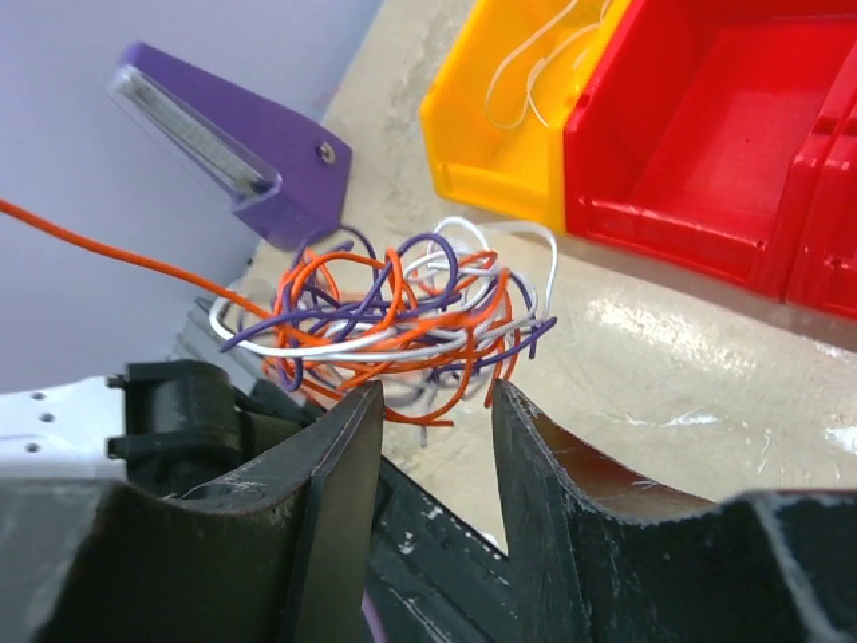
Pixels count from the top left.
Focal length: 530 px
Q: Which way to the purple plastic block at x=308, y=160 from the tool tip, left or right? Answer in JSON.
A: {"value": "left"}
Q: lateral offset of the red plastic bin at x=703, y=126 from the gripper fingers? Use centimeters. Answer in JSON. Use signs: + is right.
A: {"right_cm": 15.9}
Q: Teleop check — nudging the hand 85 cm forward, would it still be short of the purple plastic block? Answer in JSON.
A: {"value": false}
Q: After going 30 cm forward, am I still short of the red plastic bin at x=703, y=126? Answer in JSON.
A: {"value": false}
